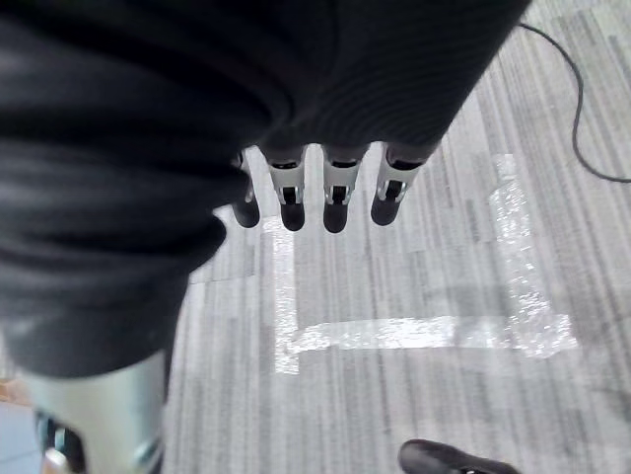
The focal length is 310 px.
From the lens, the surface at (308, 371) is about 69.9 cm away.
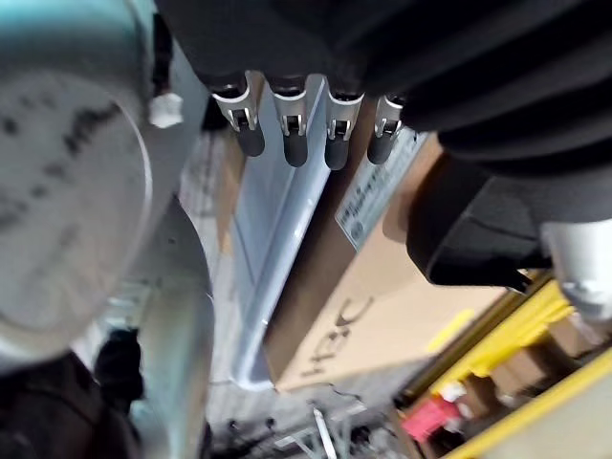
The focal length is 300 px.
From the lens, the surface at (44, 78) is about 12.9 cm away.
